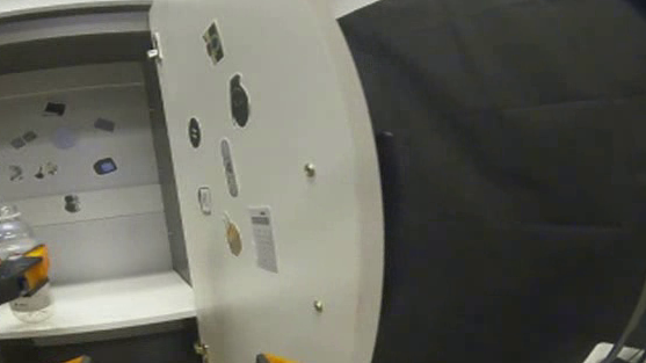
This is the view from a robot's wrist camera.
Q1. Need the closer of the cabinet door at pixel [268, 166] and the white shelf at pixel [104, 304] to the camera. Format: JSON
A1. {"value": "cabinet door"}

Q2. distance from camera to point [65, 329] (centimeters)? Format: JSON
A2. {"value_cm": 40.6}

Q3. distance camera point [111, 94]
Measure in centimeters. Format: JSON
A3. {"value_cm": 70.7}

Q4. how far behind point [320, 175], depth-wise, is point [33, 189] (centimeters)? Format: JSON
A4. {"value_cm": 37.9}

